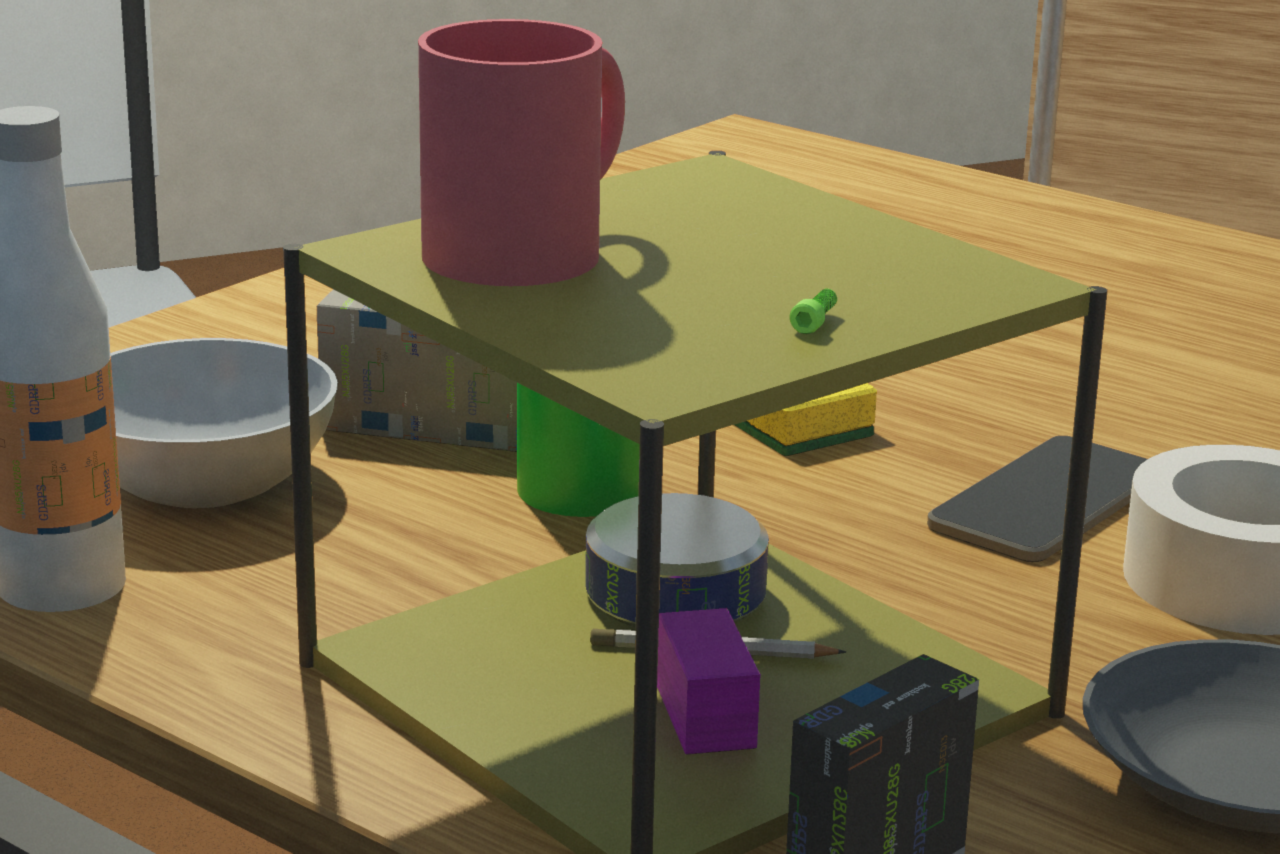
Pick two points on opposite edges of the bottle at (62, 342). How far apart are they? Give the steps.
Real span: about 20.7 cm
Endpoints: (62, 169), (62, 610)
Span in pixels = 610 - 169 = 441 px
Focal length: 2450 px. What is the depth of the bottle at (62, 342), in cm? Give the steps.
Depth = focal length * real span / span in pixels = 2450 * 20.7 / 441 = 115.0 cm
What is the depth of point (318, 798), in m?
1.001
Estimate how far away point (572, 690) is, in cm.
106.7
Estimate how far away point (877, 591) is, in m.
1.183
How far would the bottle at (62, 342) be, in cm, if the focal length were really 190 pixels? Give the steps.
Depth = focal length * real span / span in pixels = 190 * 20.7 / 441 = 8.9 cm
